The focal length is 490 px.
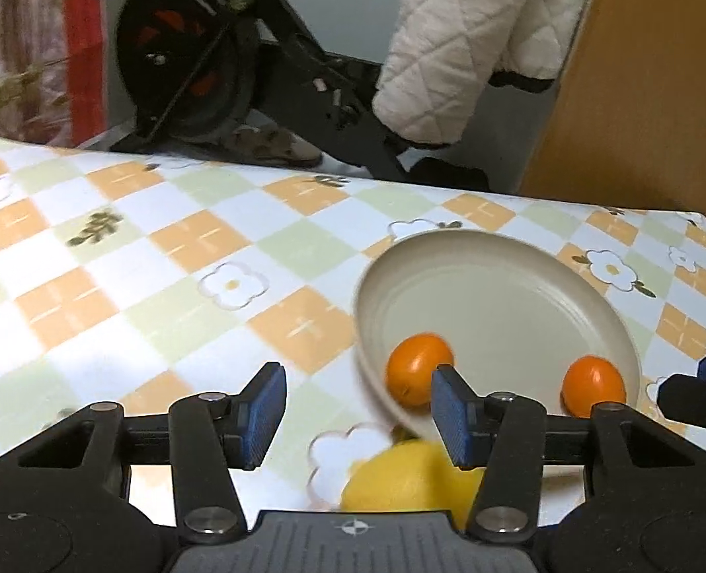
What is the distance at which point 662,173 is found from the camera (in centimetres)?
56.1

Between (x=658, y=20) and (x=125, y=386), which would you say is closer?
(x=125, y=386)

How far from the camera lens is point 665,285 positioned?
1.329ft

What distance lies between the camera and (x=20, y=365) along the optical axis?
24.0 cm

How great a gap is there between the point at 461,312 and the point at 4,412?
293 millimetres

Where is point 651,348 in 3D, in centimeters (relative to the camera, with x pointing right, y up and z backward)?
(23.7, -5.3, -34.0)

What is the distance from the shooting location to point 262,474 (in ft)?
0.760

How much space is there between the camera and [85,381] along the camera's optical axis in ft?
0.806

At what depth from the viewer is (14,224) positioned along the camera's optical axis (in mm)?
319

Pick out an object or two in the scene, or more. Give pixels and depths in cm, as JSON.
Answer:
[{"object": "yellow lemon", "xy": [411, 482], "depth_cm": 19.0}, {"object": "beige plate", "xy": [507, 300], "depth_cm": 34.5}]

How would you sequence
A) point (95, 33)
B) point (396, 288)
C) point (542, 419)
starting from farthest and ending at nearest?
1. point (95, 33)
2. point (396, 288)
3. point (542, 419)

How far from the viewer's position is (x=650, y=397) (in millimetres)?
305

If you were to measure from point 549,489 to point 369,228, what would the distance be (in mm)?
239

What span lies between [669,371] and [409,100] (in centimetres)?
57.5

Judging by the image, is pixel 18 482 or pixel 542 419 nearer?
pixel 18 482

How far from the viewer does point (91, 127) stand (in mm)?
940

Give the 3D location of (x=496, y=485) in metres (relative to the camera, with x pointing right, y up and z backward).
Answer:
(0.022, -0.031, -0.071)

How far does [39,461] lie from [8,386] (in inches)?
8.30
